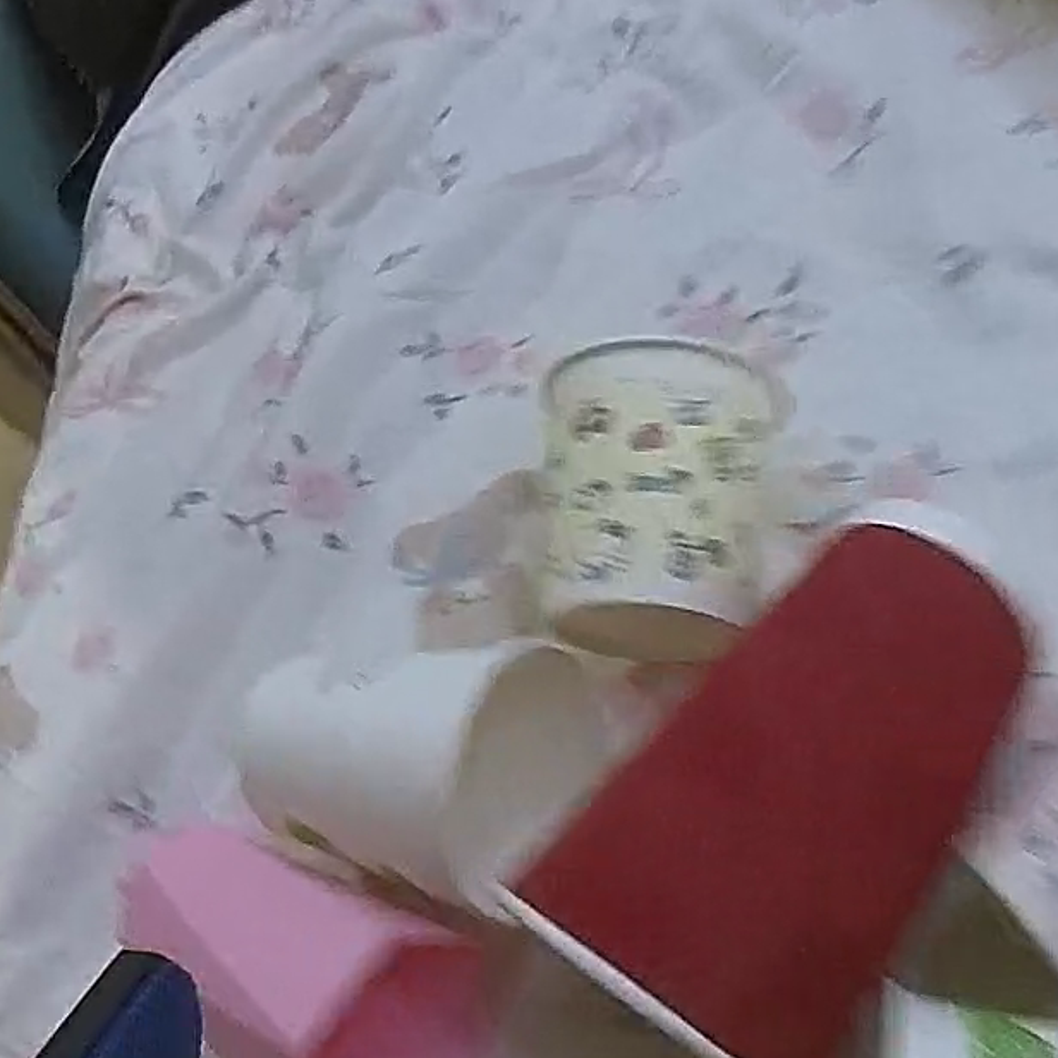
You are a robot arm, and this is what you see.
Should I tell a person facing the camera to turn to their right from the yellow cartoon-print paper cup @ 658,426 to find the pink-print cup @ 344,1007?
Yes
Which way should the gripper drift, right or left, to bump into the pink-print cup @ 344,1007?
Left
